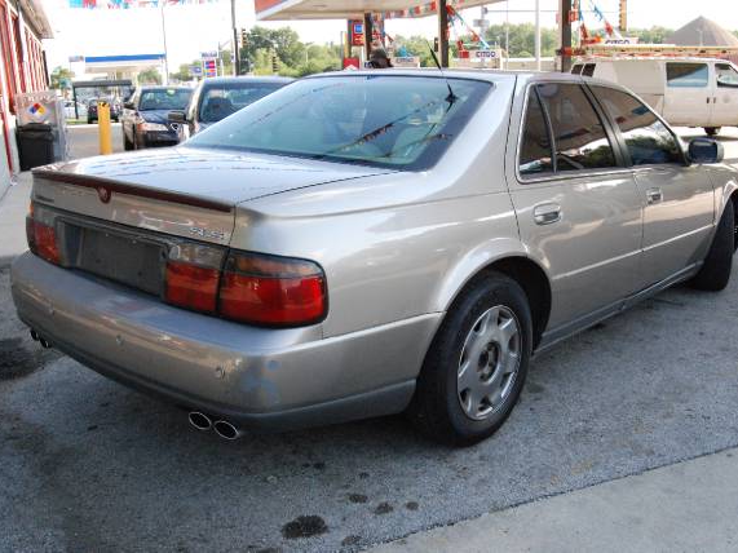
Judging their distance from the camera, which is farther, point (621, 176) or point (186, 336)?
point (621, 176)

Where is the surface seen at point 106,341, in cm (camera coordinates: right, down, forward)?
(-95, 24, 281)

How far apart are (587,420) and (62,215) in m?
2.48

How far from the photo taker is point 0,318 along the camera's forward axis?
199 inches

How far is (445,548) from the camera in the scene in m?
2.59

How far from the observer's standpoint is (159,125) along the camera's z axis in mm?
13776

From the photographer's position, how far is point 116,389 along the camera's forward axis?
3894mm

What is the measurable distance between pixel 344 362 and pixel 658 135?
2881mm

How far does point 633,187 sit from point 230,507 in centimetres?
263

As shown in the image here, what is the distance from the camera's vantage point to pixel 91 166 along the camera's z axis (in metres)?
3.21

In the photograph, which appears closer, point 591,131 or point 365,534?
point 365,534

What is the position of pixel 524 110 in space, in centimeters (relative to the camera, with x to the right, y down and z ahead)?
(70, -75, 348)

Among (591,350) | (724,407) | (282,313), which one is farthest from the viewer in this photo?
(591,350)

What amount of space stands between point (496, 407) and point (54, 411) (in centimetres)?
207

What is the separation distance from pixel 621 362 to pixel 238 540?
2.52 metres

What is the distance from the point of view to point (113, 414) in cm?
363

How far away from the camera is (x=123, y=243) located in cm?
290

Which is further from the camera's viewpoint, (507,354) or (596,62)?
(596,62)

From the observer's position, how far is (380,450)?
328 cm

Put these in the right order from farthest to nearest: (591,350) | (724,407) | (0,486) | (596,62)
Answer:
(596,62) → (591,350) → (724,407) → (0,486)

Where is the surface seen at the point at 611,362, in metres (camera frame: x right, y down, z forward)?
(1.36, 0.48, 4.30)

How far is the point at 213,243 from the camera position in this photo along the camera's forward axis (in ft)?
8.44

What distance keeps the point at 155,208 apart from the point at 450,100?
4.75 feet
